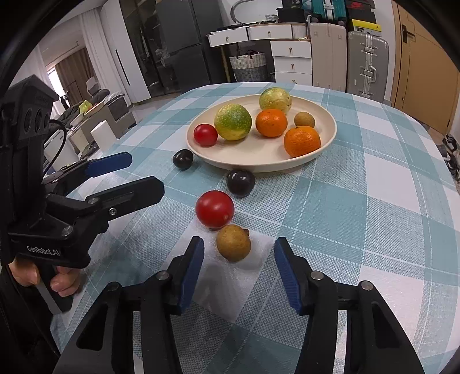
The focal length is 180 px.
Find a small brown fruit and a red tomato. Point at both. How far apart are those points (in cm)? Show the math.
Small brown fruit: pixel (232, 240), depth: about 11.5 cm
Red tomato: pixel (214, 208), depth: about 13.4 cm
Gap in the image plane: about 2.5 cm
Depth gap = 13.4 - 11.5 = 1.9 cm
Distance = sqrt(gap in the image plane^2 + depth gap^2) = sqrt(2.5^2 + 1.9^2) = 3.1 cm
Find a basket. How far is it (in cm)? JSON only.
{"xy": [249, 68], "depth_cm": 137.0}
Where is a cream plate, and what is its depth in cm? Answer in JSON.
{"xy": [258, 153], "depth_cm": 20.1}
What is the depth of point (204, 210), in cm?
13.5
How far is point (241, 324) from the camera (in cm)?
9.7
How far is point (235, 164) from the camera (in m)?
0.156
